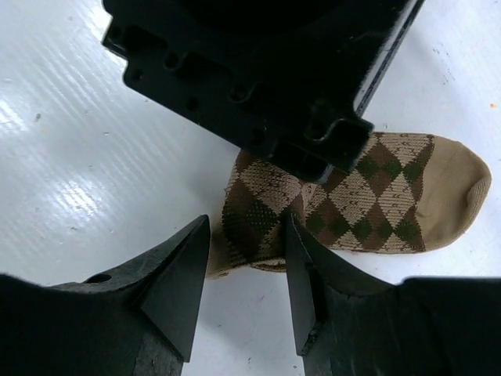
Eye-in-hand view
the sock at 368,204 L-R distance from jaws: right 7 centimeters
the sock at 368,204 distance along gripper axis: 3 centimeters
